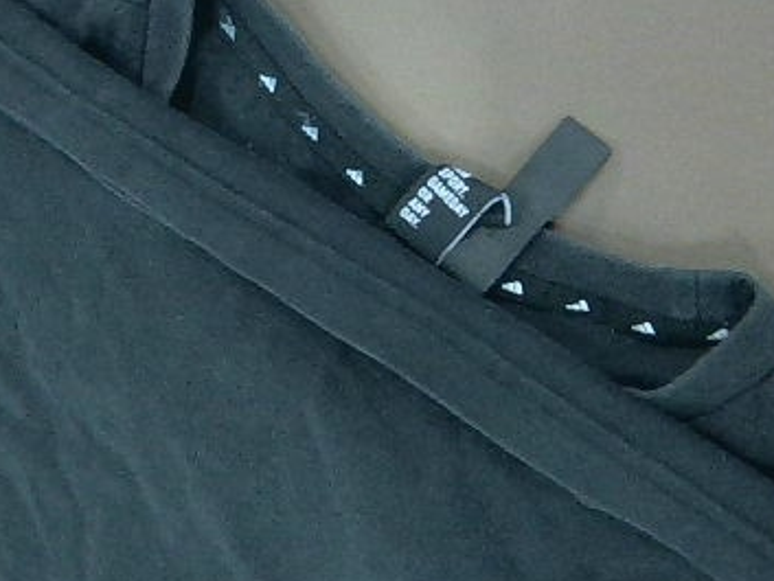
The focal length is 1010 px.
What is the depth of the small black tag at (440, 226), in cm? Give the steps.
Actual span ≈ 2.9 cm
Opposite edges: (419, 252), (480, 181)
Apparent span = √((480 − 419)² + (252 − 181)²) = 94 px
Distance from the camera = focal length × actual span ÷ apparent span = 1010 × 2.9 ÷ 94 = 31.2 cm
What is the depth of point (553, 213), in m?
0.289
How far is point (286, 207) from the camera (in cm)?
32.2
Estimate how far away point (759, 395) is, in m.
0.279
